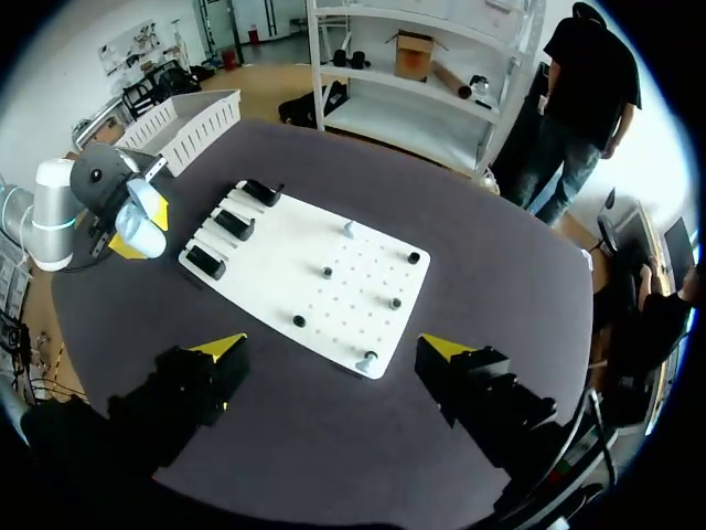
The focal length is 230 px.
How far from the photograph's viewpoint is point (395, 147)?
142.3cm

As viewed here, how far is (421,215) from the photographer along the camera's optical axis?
0.307 meters

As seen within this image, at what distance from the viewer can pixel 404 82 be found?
0.962 meters

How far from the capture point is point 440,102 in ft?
4.361

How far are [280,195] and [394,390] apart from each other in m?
0.271

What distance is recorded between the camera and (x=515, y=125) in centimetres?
103.1

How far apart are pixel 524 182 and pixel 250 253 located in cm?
161.5

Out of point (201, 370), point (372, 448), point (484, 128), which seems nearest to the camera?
point (201, 370)

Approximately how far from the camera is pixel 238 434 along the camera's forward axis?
0.594 feet

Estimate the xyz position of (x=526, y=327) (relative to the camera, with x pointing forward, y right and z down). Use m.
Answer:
(0.228, 0.252, 0.094)

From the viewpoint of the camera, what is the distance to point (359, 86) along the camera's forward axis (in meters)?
1.537

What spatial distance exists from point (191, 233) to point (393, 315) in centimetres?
30.1

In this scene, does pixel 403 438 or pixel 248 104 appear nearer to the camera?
pixel 403 438

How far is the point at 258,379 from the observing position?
0.213m

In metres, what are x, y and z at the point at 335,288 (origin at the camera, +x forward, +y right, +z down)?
(0.251, -0.004, 0.034)

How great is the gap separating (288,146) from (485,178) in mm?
1306

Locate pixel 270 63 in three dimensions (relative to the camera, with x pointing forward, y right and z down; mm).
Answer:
(2760, -1142, -3239)

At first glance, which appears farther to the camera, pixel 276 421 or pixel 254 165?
pixel 254 165

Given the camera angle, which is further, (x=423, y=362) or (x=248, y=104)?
(x=248, y=104)

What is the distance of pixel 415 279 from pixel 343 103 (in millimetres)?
1796

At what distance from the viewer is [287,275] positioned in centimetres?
25.9

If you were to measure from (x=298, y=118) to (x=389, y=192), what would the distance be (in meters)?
1.555

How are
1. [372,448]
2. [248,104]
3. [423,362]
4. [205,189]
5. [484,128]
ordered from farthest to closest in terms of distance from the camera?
1. [248,104]
2. [484,128]
3. [205,189]
4. [372,448]
5. [423,362]
